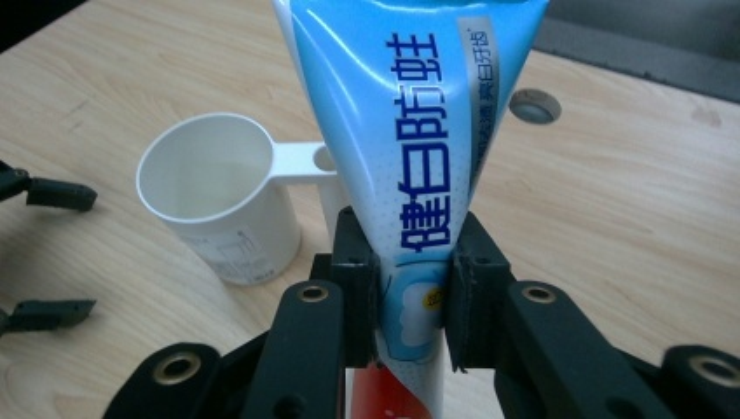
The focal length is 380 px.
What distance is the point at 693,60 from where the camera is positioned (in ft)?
4.283

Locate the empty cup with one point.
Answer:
(217,210)

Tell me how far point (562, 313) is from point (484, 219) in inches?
9.25

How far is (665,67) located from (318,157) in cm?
157.4

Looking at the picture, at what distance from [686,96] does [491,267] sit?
0.422 meters

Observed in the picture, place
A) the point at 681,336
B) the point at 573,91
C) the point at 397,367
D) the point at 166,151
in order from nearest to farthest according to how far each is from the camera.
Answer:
the point at 397,367
the point at 166,151
the point at 681,336
the point at 573,91

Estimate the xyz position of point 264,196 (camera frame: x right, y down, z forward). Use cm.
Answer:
(-5.4, -0.7, 19.8)

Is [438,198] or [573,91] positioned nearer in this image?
[438,198]

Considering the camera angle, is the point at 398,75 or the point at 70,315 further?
the point at 70,315

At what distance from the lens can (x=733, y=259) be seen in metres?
0.273

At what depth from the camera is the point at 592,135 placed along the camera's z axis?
33.9cm

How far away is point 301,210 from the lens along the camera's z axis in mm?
300

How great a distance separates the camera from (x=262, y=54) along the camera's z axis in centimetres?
40.8

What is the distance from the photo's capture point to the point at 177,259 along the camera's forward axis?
281 mm

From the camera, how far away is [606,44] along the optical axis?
135.7cm

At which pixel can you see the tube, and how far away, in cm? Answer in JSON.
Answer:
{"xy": [417, 149], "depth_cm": 7.5}

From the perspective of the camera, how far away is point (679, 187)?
307 millimetres

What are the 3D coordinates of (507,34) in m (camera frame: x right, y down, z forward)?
(0.027, -0.035, 0.075)

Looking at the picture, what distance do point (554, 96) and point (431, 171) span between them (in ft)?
1.151
